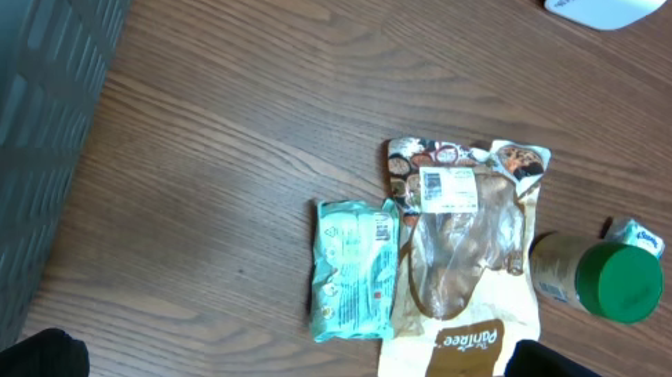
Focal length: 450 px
the pale green packet at <358, 227> L/R of the jaws:
right
fingertip-to-jar at <600, 275> distance (mm):
368
